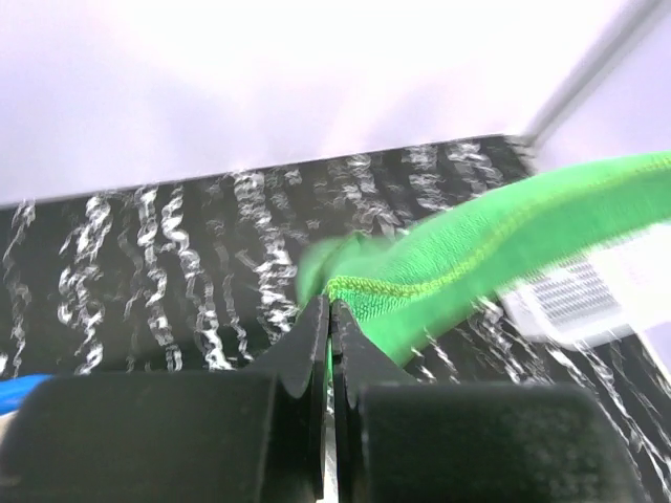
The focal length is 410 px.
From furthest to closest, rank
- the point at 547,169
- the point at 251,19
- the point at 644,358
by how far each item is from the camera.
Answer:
the point at 547,169, the point at 644,358, the point at 251,19

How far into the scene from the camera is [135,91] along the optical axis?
0.508 metres

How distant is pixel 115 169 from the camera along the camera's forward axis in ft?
2.014

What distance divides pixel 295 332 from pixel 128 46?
486mm

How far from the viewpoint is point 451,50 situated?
24.81 inches

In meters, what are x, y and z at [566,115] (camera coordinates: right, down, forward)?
(0.482, -0.293, 0.850)

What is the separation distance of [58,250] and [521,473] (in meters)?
0.694

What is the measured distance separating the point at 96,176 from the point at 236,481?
696mm

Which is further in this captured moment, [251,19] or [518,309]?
[518,309]

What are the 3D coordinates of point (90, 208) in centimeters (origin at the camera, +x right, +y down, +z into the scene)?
(-37.9, -7.3, 62.4)

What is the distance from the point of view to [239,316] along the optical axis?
0.595 metres

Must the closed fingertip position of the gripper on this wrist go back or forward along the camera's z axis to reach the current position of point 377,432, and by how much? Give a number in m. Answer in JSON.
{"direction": "back", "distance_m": 0.115}

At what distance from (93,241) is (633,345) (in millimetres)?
910

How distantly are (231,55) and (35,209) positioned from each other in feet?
1.248

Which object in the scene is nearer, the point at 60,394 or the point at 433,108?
the point at 60,394

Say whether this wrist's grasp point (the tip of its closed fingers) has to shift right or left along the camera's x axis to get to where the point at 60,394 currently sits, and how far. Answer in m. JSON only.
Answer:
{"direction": "left", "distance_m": 0.021}

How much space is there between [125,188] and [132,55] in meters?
0.247

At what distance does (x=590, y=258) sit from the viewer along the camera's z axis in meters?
0.781

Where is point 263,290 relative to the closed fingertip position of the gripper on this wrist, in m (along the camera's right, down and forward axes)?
(-0.109, 0.034, 0.471)

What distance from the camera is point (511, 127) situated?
0.897 metres

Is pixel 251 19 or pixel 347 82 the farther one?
pixel 347 82

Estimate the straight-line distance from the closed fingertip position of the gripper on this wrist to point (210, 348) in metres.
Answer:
0.466

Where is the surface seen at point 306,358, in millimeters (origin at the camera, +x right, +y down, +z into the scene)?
(-7, 22, 88)

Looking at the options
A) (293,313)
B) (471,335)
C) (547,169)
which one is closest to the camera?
(293,313)

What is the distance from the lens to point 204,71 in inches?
20.29

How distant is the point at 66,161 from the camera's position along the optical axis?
57.0cm

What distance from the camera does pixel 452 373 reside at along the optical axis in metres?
0.623
